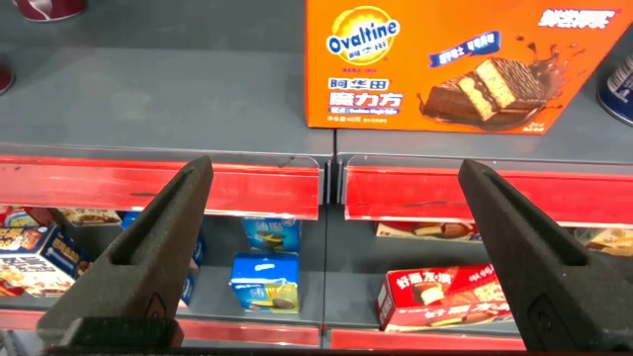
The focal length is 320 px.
- Report the depth value at the orange box at (460, 64).
- Somewhere near 0.196 m.
- Given the point at (420, 19) and the red box at (446, 296), return the one closer to the camera.
- Closer: the point at (420, 19)
- Work out how far the point at (142, 301) is from the camera's viewpoint.
- The depth is 0.071 m.
- The point at (193, 63) further away than the point at (372, 313)?
- no
- Depth to the point at (274, 229), please.
- Somewhere near 0.553 m.
- Range to the point at (129, 266)?
- The depth is 0.074 m.
- Please tell me the depth of the point at (267, 177) as seen from the camera.
- Its depth is about 0.224 m.
